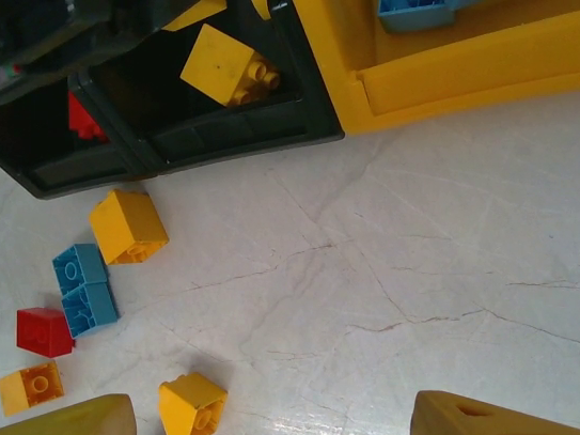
Question: If the robot kept only the right half of the image, would the small blue brick at 89,305 still be visible?
a: no
b: yes
Answer: a

Question: If the image were rotated by four quarter turns, would the red lego at 43,333 sit on the right or left?
a: right
b: left
Answer: b

